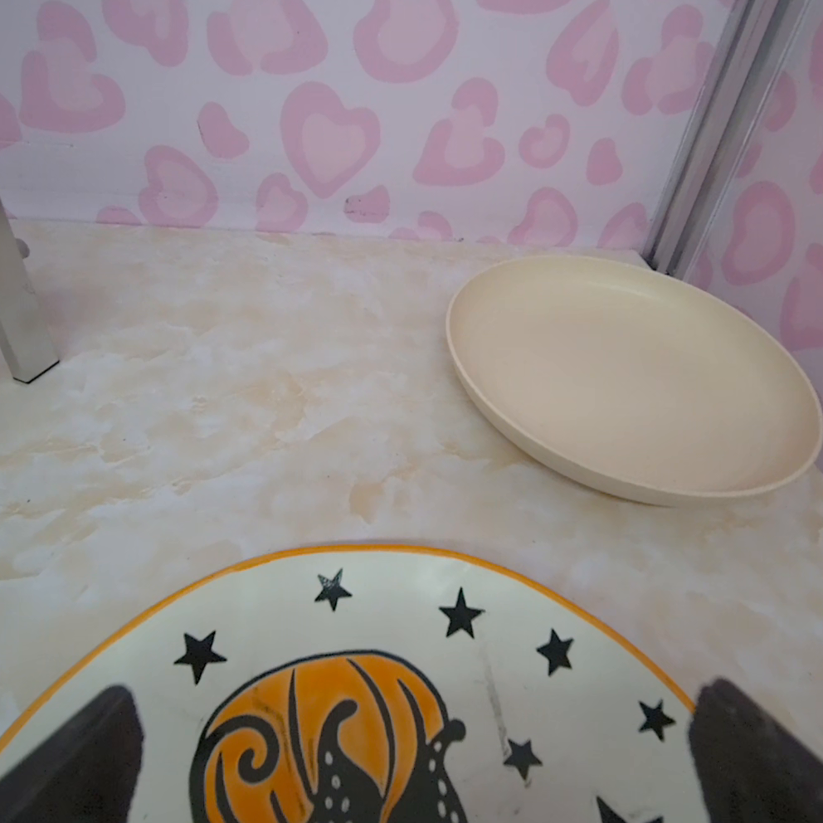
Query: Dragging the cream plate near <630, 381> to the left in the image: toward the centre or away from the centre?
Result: toward the centre
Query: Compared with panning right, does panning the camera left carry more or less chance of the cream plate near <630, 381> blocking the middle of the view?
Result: less
